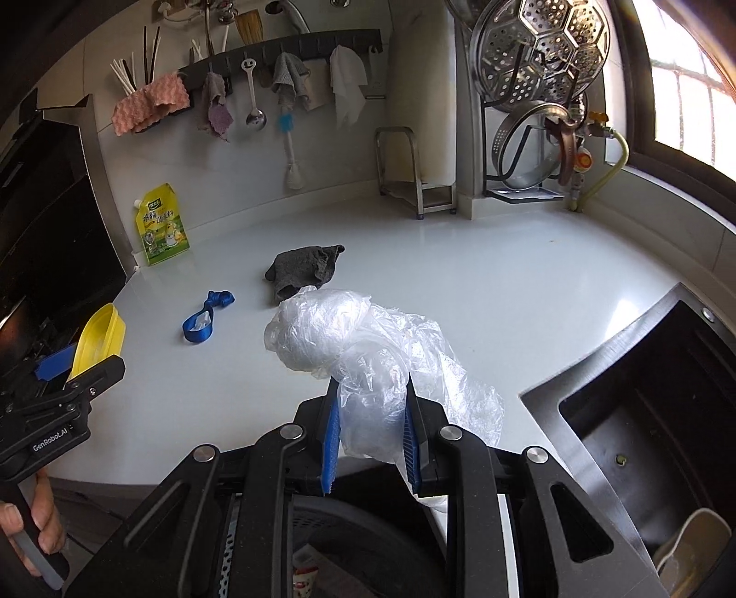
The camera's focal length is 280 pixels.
Q: Is the spot at 404,374 nearer to the point the photo was taken from than the spot at 606,258?
A: yes
Q: What's the range from the camera to the spot at 556,425, in inches?
A: approximately 6.3 in
Q: Camera-to-spot at 597,393 range, in inches?
A: approximately 6.8 in
Q: Depth to the spot at 355,172, please. [inches]
A: approximately 24.2 in
Q: Any idea how far the spot at 597,393 is from the spot at 252,278, in inches?
A: approximately 17.1 in
